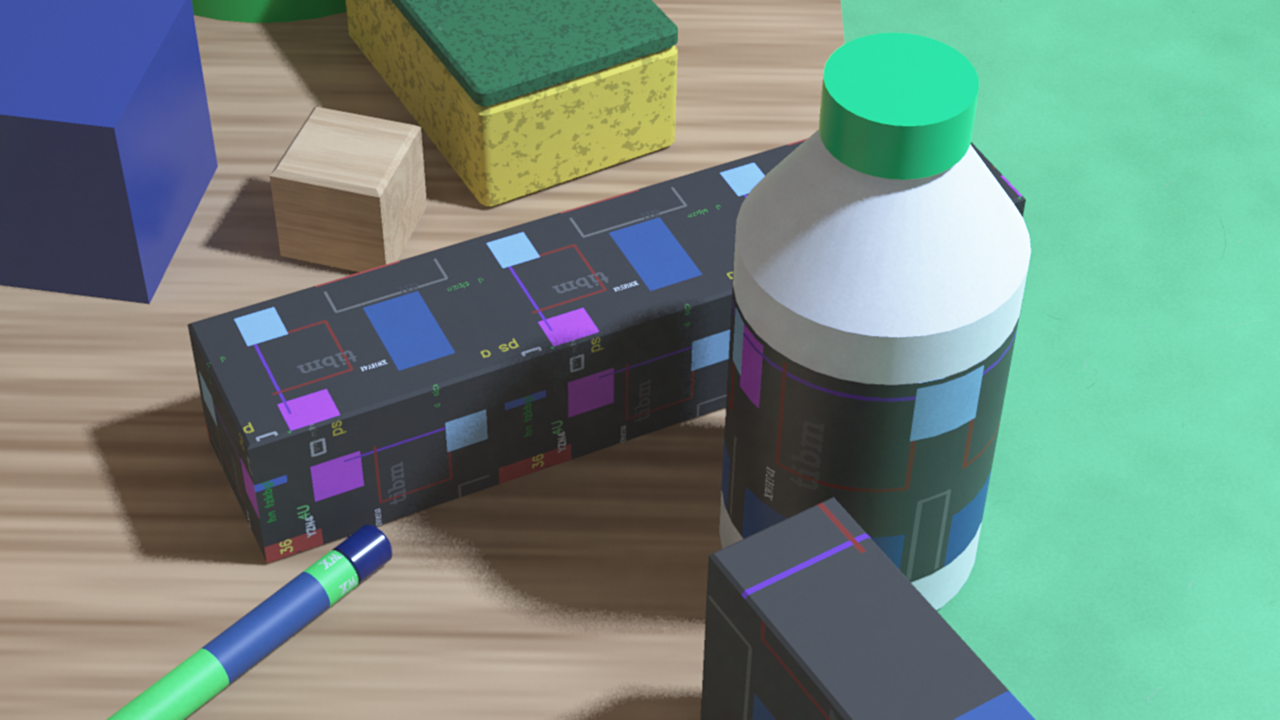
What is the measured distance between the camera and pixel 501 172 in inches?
22.87

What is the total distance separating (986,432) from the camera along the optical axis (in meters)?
0.457

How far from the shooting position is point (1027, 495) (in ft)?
1.699

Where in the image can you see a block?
[349, 190]

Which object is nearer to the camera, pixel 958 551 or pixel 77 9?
pixel 958 551

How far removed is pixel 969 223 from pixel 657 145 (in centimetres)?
19.5

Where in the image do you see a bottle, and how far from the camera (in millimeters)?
(876, 316), 420 millimeters

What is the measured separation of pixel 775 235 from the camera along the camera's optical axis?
1.411 ft

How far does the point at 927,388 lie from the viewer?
432 mm

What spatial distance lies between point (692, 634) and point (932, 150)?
133mm

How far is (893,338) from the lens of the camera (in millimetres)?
421

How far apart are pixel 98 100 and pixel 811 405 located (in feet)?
0.666

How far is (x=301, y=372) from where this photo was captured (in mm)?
486

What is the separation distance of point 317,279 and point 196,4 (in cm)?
12.9

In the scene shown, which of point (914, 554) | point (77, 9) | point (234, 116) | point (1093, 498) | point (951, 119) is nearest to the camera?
point (951, 119)

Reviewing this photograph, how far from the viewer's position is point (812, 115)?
621mm

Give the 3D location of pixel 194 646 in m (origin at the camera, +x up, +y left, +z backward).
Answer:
(-0.064, 0.099, -0.479)

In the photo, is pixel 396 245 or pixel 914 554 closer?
pixel 914 554

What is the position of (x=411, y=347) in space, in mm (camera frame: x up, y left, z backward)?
(3, 52, -492)
